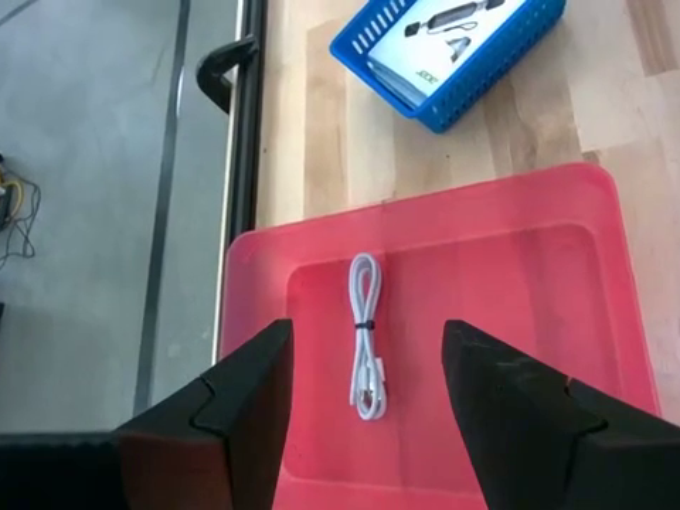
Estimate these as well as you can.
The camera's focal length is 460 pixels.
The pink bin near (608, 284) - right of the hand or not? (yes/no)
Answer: Yes.
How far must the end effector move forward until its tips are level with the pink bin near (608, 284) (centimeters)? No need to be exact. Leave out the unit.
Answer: 16
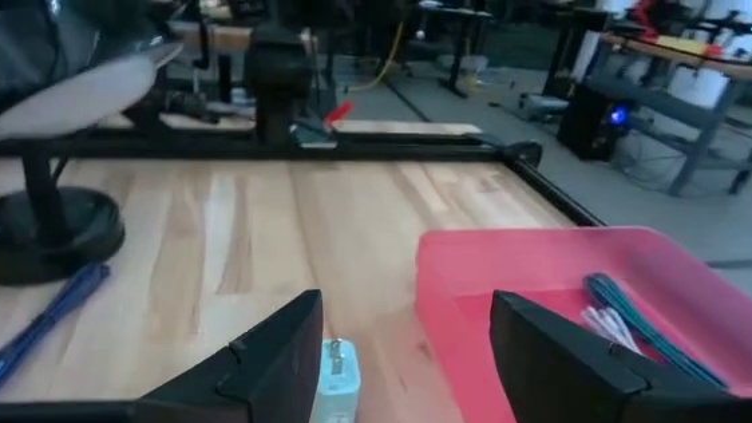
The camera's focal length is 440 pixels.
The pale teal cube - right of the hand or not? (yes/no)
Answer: No.
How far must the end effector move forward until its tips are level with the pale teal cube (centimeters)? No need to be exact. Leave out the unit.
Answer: 11
